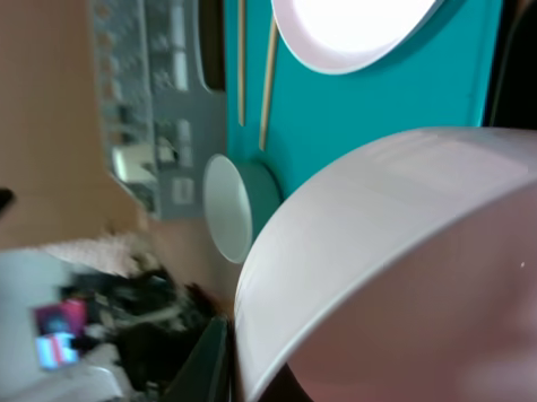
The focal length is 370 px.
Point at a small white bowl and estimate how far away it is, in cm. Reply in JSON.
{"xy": [230, 208], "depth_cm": 46.6}
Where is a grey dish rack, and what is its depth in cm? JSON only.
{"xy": [159, 61], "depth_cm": 43.7}
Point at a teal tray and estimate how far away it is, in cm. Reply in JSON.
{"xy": [421, 89], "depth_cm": 23.3}
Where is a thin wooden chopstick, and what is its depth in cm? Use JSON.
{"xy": [242, 32], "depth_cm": 41.8}
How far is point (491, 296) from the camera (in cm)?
12.2
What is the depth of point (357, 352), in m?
0.12
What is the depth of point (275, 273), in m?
0.08
